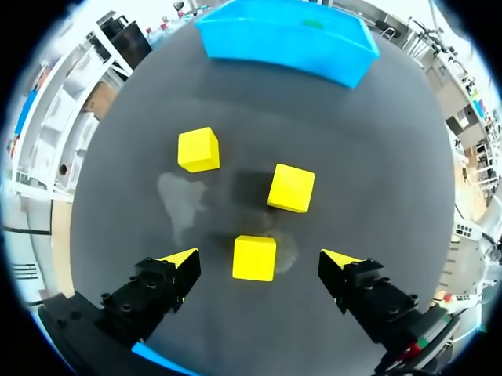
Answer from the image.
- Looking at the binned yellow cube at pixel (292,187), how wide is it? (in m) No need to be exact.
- Approximately 0.03 m.
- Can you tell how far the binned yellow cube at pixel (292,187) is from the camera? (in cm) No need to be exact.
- It's roughly 12 cm from the lens.
